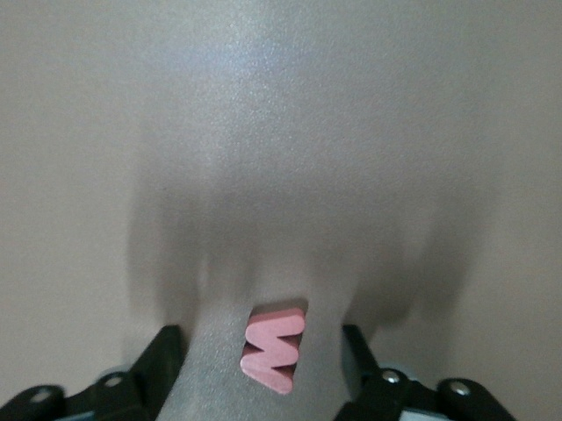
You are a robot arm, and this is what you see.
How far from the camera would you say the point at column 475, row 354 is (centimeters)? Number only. 15
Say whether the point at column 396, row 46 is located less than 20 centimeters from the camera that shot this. Yep
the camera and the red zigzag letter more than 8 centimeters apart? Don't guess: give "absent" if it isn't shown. Yep
